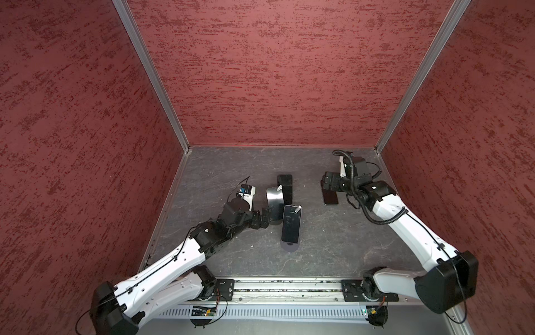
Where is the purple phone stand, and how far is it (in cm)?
(290, 246), 86.0 cm
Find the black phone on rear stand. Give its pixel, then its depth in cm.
(286, 181), 93.8 cm
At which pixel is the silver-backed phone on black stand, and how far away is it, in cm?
(275, 198), 89.1 cm
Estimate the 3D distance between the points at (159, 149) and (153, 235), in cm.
41.0
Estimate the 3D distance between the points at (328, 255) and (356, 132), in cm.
71.0
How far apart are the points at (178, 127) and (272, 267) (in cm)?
87.2
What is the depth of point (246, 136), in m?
1.208
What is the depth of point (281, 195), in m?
0.895
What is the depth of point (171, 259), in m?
0.474
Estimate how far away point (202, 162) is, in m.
1.164
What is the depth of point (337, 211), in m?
0.972
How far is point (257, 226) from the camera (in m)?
0.666
